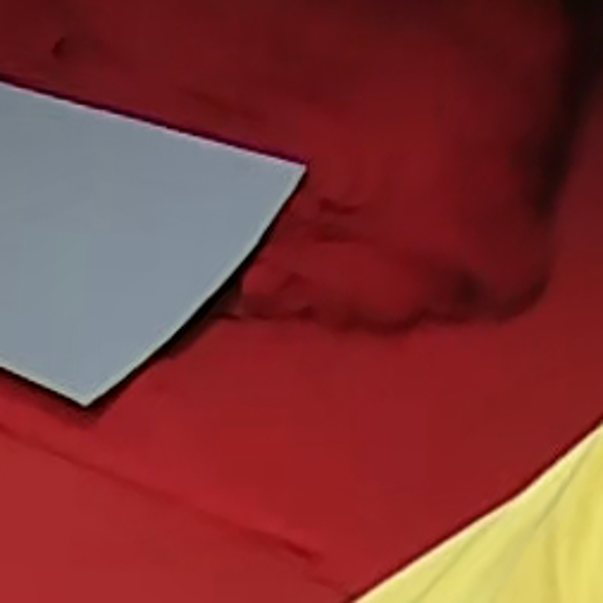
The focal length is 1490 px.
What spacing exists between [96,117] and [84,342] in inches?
5.83

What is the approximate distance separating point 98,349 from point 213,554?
327 millimetres

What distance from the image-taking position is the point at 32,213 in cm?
88.3

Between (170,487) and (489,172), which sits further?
(489,172)

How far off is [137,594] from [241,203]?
31.2 cm

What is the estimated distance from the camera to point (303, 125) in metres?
0.842

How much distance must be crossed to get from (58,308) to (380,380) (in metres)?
0.233

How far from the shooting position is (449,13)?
952mm

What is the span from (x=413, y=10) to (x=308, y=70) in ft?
0.374

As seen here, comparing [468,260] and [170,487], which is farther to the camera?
[468,260]

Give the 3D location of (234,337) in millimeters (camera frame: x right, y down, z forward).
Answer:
(-35, 19, 774)

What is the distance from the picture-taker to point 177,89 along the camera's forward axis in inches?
34.78

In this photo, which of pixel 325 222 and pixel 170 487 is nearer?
pixel 170 487

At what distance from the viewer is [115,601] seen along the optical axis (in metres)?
0.613

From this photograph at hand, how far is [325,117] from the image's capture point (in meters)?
0.846

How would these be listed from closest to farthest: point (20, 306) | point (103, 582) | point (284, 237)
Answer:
point (103, 582)
point (284, 237)
point (20, 306)

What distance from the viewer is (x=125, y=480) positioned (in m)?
0.668

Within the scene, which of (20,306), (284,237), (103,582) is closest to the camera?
(103,582)

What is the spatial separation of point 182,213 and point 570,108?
23.1 cm

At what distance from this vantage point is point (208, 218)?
88.0 centimetres

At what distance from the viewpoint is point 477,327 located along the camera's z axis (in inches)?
32.15

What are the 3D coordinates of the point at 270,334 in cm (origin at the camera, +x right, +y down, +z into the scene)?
(-1.6, 1.8, 78.6)

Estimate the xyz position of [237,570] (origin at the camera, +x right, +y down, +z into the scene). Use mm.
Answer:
(-27, 115, 631)
